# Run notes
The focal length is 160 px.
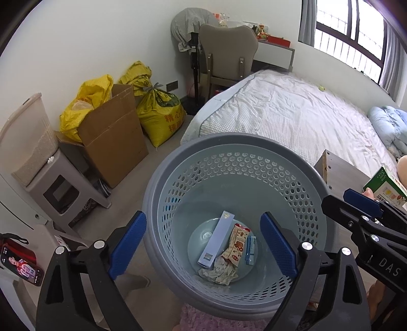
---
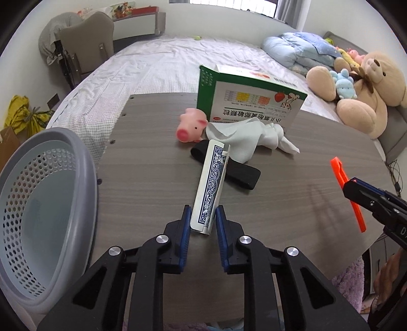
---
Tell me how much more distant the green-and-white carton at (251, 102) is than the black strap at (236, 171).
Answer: 23 mm
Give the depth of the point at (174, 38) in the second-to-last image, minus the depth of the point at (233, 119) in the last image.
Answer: 828 mm
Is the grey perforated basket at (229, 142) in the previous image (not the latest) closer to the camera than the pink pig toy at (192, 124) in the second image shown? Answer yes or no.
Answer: No
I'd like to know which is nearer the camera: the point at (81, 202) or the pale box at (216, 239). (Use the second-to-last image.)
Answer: The pale box at (216, 239)
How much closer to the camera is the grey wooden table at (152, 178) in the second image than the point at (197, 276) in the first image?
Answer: 150 mm
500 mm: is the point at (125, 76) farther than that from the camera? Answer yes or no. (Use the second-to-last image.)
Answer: Yes
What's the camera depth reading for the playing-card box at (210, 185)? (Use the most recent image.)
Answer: 129 mm
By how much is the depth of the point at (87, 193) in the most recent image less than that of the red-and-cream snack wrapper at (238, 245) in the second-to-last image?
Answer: 232 mm
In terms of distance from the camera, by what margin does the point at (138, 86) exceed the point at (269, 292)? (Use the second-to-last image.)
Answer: 776 mm
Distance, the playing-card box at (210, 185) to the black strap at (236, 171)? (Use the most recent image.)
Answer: 37 mm
